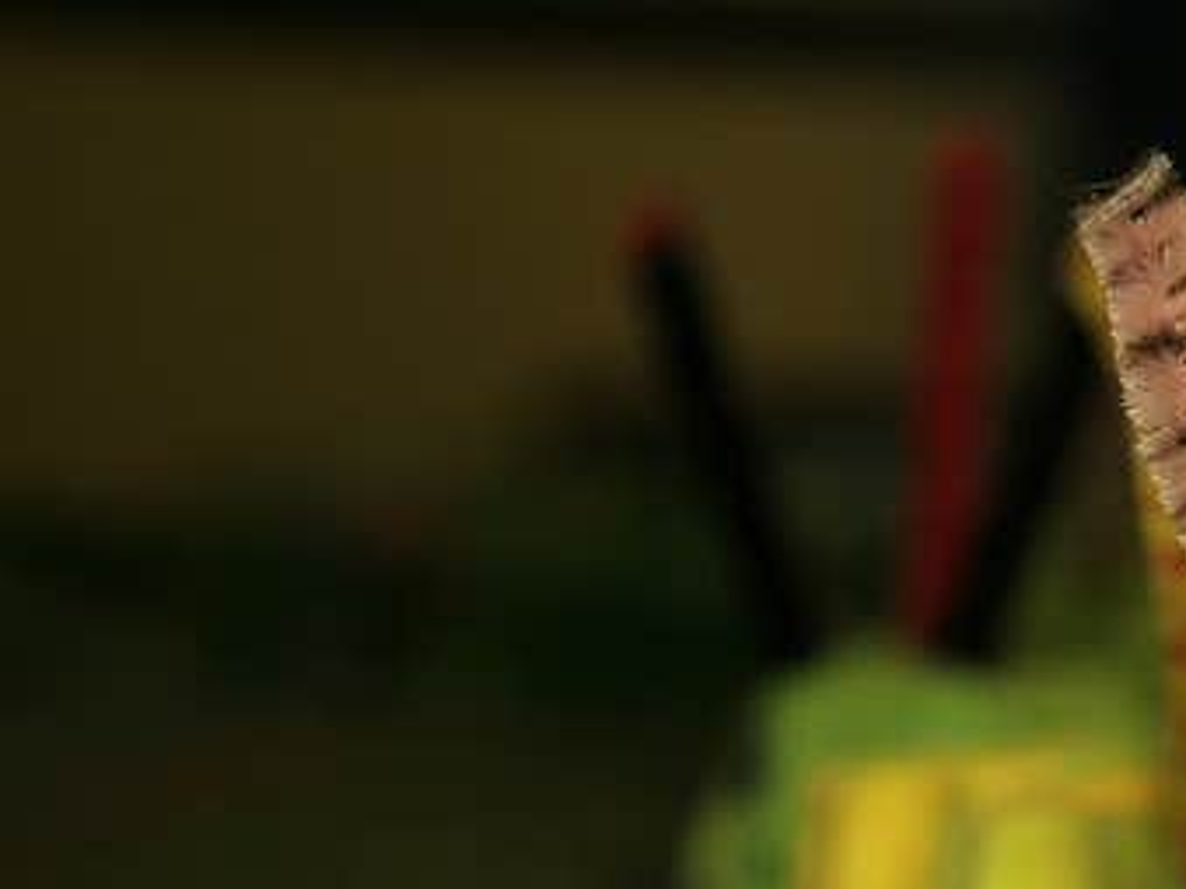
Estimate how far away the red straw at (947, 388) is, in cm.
96.5
